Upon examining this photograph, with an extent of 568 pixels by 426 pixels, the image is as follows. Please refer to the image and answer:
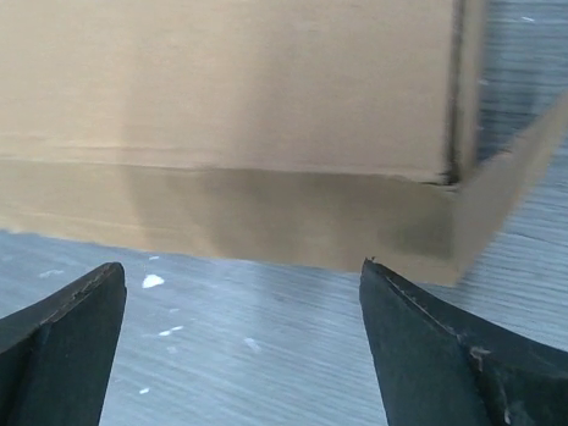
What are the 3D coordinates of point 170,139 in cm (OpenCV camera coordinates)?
(-3.8, -2.5, 15.9)

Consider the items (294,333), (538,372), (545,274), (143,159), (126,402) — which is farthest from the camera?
(126,402)

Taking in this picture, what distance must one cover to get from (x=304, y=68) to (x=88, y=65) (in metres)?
0.08

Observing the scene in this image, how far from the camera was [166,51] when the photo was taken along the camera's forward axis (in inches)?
6.27

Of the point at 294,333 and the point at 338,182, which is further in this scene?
the point at 294,333

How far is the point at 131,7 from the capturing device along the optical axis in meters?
0.16

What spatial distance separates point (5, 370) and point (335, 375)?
16.3cm

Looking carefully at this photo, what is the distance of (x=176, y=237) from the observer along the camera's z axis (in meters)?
0.20

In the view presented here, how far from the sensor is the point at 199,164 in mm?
154

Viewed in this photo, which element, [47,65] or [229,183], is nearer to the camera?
[229,183]

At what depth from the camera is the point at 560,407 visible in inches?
2.26

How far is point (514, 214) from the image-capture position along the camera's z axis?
18.4 centimetres

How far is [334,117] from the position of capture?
0.456ft

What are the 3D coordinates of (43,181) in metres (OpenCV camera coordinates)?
(-0.101, -0.013, 0.193)

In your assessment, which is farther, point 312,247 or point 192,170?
point 312,247

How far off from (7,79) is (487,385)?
7.86 inches

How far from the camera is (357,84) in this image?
0.449 feet

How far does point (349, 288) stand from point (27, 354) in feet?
0.49

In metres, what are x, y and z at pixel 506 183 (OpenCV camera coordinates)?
(0.077, -0.010, 0.173)

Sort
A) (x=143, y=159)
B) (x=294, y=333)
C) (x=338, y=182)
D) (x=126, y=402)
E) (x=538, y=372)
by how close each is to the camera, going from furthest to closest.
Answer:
1. (x=126, y=402)
2. (x=294, y=333)
3. (x=143, y=159)
4. (x=338, y=182)
5. (x=538, y=372)

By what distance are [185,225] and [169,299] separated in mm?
72

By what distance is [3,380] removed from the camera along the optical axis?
2.89 inches

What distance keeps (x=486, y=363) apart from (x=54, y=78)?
17.4 centimetres
